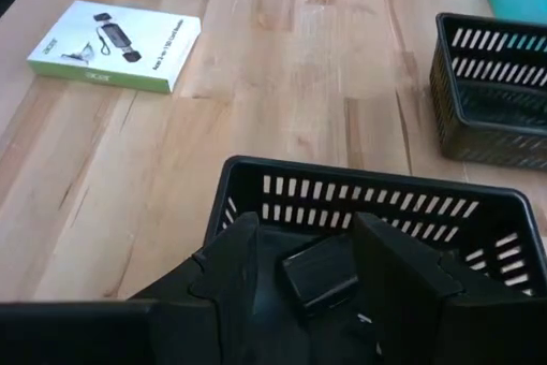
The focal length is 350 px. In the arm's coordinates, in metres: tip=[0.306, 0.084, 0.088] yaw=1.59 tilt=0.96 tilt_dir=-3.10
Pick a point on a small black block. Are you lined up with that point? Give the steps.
Small black block: at (302, 286)
Spot straight below the gripper: (305, 297)
Gap right in the picture ≈ -0.002 m
Gap up in the picture ≈ 0.005 m
Picture right, in the arm's axes = (cos(yaw), sin(yaw)) = (cos(1.59), sin(1.59)) = (-0.019, 1.000)
Picture up, in the arm's axes = (-sin(yaw), cos(yaw)) = (-1.000, -0.019)
Move = gap right × picture right + gap up × picture up = -0.002 × (-0.019, 1.000) + 0.005 × (-1.000, -0.019) = (-0.005, -0.002) m
Goal = tip + move = (0.306, 0.084) + (-0.005, -0.002) = (0.301, 0.082) m
Length of the move = √((-0.005)² + (-0.002)²) = 0.005 m
Lined up (within 0.02 m)? 0.005 < 0.02, so yes
